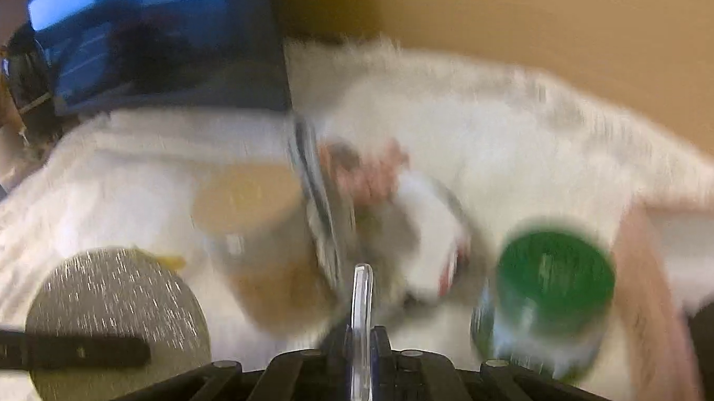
Farther one, the tan-lidded container at pixel (250, 208) or the white fluffy cloth at pixel (524, 149)?

The white fluffy cloth is further.

So how long's the tan-lidded container at pixel (250, 208)?

Roughly 123 mm.

Edge to edge, how wide is the tan-lidded container at pixel (250, 208)?

Something like 63 mm.

If you stretched a string from the tan-lidded container at pixel (250, 208) straight to the white fluffy cloth at pixel (524, 149), how long would it be?

They're about 228 mm apart.

Work out how far the green-lidded jar at pixel (541, 312) is from the camera's viewpoint.

The depth is 174 mm.

